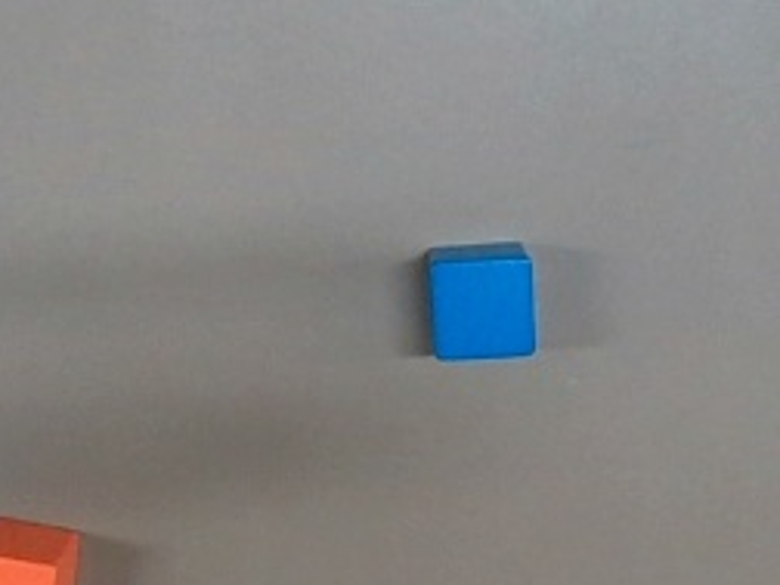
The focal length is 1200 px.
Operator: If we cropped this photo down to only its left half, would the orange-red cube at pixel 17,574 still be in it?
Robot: Yes
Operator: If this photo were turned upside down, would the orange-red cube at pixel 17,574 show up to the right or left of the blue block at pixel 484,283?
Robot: Right
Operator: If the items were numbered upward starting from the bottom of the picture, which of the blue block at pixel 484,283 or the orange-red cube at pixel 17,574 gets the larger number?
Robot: The blue block
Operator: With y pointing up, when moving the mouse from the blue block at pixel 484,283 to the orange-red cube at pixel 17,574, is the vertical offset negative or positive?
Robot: Negative
